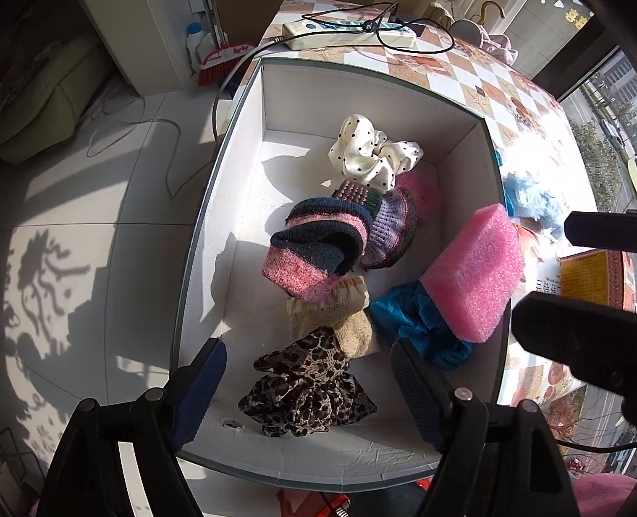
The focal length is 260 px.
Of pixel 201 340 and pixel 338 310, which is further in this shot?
pixel 338 310

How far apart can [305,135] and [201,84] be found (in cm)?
94.8

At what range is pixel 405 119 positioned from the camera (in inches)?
8.40

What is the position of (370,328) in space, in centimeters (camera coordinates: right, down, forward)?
(4.1, 5.5, 19.6)

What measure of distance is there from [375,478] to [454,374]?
10.8 cm

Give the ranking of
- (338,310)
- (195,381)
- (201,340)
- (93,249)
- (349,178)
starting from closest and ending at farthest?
(195,381)
(201,340)
(338,310)
(349,178)
(93,249)

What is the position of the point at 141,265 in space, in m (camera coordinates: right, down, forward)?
(-0.610, 0.016, 0.739)

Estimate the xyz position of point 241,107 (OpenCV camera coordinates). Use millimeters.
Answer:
(-52, -105, 151)

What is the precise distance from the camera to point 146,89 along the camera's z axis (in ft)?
2.719

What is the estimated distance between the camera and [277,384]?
143mm

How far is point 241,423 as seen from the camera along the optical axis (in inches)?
6.43

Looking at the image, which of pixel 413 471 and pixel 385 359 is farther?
pixel 385 359

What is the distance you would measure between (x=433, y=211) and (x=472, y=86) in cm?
32.2

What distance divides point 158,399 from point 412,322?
0.171 m

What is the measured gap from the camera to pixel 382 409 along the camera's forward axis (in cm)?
20.6

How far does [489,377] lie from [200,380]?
17.8 cm

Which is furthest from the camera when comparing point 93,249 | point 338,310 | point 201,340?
point 93,249

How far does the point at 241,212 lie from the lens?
221 mm

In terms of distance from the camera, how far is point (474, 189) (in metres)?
0.196

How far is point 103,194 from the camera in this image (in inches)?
30.18

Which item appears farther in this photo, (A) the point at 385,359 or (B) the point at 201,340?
(A) the point at 385,359

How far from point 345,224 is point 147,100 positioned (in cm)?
132.6

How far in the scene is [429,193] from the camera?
24.2 cm
